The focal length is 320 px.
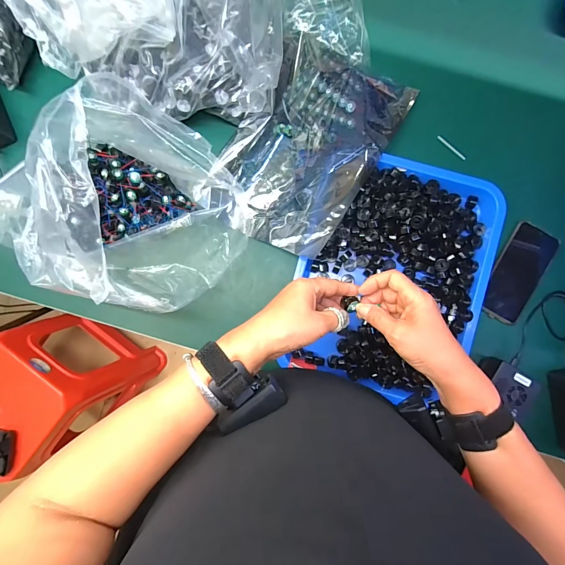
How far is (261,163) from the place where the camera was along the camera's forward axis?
548 millimetres

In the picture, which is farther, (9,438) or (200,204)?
(9,438)

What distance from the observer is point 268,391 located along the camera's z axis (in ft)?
1.04

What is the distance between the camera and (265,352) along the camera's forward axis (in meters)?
0.30

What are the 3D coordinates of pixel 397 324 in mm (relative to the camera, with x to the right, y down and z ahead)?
(121, 45, 338)

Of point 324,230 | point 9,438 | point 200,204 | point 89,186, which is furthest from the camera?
point 9,438

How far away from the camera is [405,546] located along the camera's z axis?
173 mm

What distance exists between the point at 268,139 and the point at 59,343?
1289mm

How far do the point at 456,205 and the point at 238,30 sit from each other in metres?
0.43

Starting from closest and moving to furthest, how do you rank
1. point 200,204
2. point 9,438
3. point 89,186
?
point 89,186, point 200,204, point 9,438

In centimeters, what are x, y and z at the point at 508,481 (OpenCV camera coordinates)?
(20.6, 18.2, 29.3)

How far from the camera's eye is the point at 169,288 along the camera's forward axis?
51.1 centimetres

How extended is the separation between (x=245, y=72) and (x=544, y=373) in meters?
0.67

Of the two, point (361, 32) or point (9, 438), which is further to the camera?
point (9, 438)

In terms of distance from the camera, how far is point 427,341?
1.061 feet

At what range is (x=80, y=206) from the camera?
1.170ft

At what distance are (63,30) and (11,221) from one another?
28.9 centimetres

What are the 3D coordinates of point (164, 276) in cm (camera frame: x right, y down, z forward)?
(-19.3, -1.0, 52.7)

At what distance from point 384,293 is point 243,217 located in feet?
0.93

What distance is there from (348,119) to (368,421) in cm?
43.6

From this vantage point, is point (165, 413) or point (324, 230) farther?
point (324, 230)

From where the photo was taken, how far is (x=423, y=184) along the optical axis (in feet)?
1.73

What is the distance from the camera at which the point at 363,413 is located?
312mm
